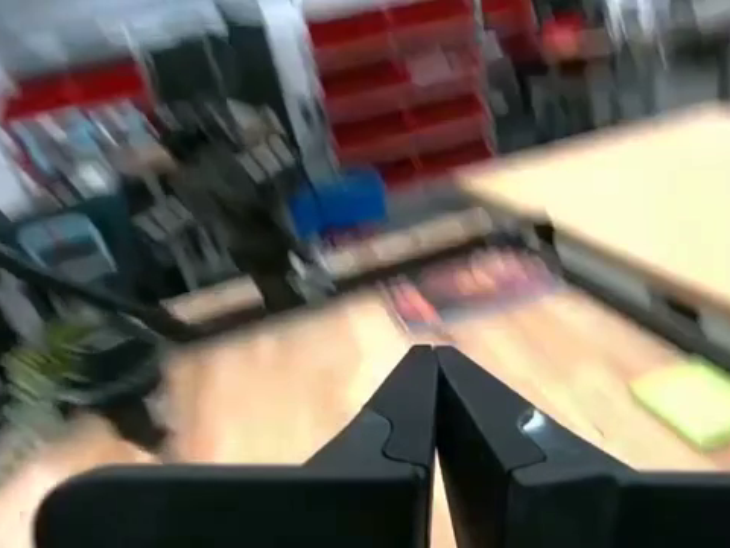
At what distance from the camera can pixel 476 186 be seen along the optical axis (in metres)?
1.02

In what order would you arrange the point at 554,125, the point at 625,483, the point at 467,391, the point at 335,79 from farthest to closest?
the point at 554,125, the point at 335,79, the point at 467,391, the point at 625,483

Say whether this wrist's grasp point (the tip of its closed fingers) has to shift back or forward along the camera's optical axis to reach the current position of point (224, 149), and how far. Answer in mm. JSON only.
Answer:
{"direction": "forward", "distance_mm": 417}

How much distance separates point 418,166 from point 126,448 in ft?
10.08

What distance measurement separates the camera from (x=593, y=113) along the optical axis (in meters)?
3.53

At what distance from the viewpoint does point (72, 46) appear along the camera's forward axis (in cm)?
346.1

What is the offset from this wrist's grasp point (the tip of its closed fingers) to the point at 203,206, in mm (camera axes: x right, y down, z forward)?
(-194, -94, 445)

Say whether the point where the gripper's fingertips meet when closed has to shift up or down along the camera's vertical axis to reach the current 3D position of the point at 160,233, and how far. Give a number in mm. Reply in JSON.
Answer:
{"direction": "up", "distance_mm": 63}

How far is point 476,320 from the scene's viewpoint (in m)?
0.58

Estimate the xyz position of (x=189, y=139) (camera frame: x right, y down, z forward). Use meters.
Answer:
(-0.185, -0.142, 0.529)

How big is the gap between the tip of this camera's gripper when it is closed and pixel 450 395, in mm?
26

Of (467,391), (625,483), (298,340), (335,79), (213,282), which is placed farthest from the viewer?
(335,79)

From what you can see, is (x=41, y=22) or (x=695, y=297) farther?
(x=41, y=22)

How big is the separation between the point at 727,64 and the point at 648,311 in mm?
3351

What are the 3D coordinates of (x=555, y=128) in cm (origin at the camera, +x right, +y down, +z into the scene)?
(144.0, -109.4, 363.6)

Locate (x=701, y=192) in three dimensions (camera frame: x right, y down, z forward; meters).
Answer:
(0.529, -0.128, 0.743)

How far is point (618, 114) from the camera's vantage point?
11.508 ft

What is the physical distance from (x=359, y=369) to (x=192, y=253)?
216.0 cm

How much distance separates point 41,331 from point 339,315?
0.35 meters

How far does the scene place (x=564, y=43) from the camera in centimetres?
336.8

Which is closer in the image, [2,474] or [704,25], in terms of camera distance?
[2,474]

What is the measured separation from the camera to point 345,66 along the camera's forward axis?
10.121ft

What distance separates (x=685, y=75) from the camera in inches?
120.89

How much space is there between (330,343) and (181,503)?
1.907ft

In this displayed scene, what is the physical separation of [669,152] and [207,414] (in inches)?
37.46

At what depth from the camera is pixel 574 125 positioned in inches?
141.77

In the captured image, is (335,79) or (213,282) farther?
(335,79)
